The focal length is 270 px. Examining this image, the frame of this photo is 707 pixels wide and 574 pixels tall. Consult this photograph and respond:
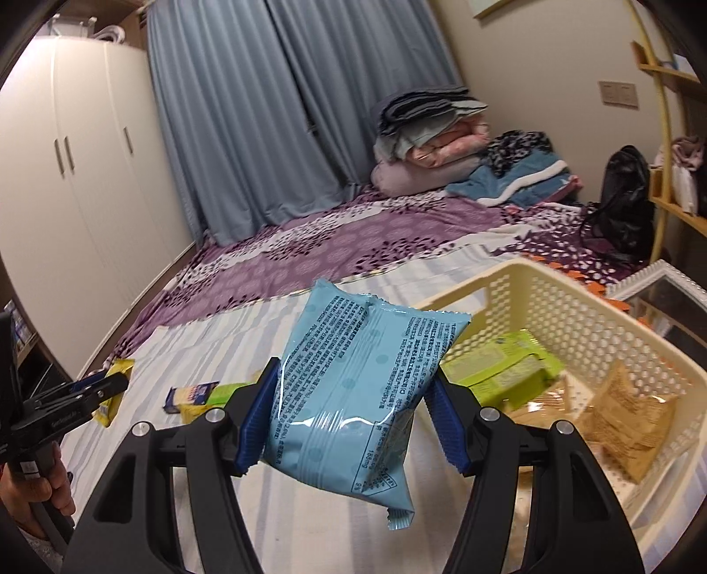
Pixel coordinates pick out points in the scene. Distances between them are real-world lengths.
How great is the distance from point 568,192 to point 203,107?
1.89 m

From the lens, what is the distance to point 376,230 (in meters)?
1.03

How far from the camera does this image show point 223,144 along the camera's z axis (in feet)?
4.19

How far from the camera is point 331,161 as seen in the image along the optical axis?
140.3 centimetres

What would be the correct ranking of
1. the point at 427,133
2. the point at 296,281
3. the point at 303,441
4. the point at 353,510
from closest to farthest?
the point at 303,441 < the point at 353,510 < the point at 296,281 < the point at 427,133

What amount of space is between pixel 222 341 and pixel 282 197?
1.15m

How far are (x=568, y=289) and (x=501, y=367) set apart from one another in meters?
0.10

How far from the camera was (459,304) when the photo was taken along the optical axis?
406 mm

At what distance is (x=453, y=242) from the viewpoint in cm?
79.1

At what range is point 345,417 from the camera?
0.09 metres

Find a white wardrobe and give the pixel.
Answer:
(80, 176)

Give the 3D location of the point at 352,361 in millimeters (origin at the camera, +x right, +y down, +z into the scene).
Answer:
(0, 27, 103)

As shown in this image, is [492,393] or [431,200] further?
[431,200]

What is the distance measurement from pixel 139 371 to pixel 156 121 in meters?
1.49

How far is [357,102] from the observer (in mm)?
1324

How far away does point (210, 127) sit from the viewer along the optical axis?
1189 mm

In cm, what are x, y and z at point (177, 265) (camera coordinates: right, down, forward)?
(-97.0, -14.5, 128.2)

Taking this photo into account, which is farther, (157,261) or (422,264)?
(157,261)
